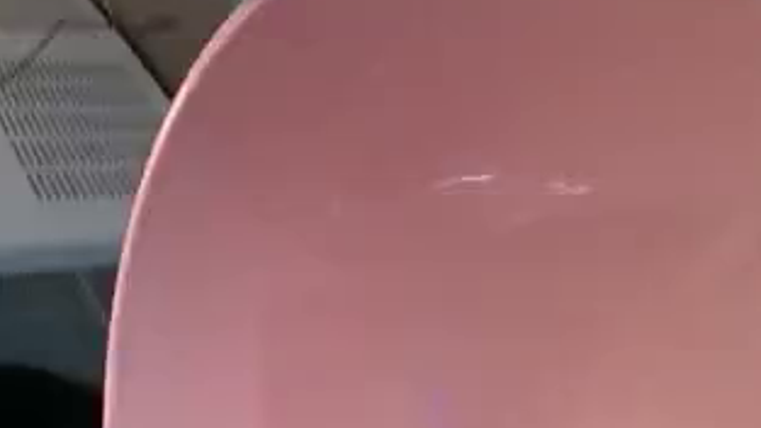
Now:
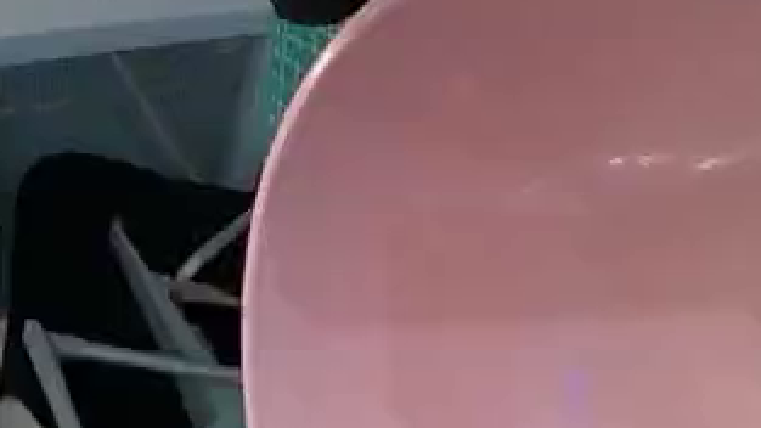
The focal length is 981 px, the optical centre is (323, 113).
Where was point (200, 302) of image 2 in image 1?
out of view
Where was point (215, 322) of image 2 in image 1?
out of view
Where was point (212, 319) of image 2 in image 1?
out of view
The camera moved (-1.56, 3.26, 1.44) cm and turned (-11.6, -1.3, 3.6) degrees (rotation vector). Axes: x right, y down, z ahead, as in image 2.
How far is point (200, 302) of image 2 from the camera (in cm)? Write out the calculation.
Same point in image 1: out of view, so can't triangulate
Estimated depth ≈ 113.7 cm
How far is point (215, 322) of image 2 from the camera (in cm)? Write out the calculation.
Same point in image 1: out of view, so can't triangulate
Estimated depth ≈ 115.1 cm
